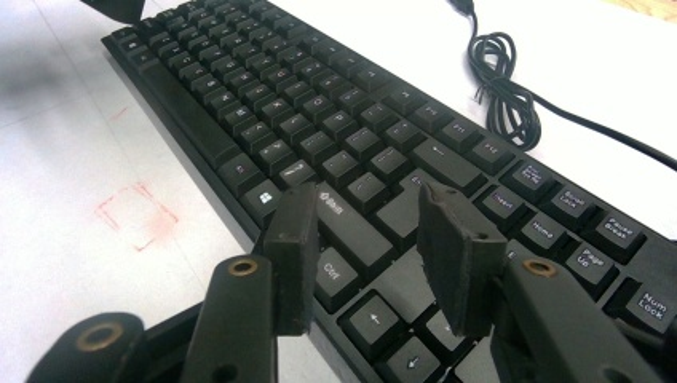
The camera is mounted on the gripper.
### Looking at this photo directly, which side of the picture is the faint red square on, right or left?
Left

### Ignoring the half of the frame that the faint red square is in, which half remains to look at, left or right?
Right

